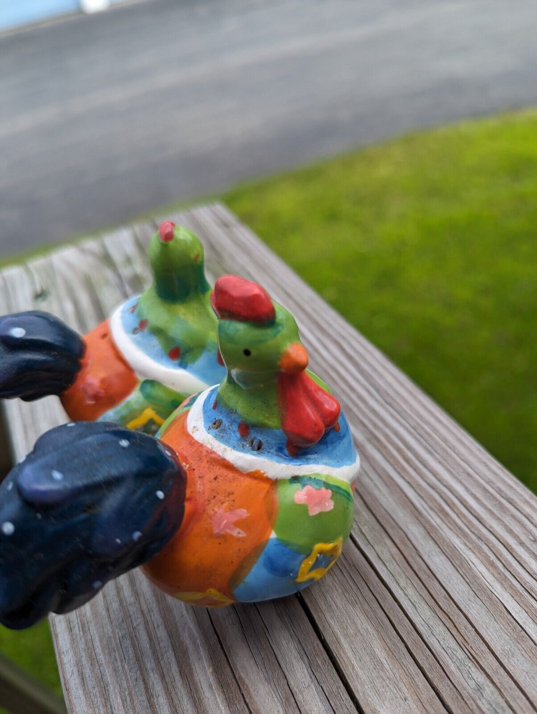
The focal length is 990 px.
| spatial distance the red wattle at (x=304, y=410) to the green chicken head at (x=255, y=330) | 26 millimetres |
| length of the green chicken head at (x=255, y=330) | 30 millimetres |
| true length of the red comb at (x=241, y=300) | 17 millimetres |
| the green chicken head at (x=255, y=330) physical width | 20 millimetres |
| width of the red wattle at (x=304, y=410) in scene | 16 millimetres |
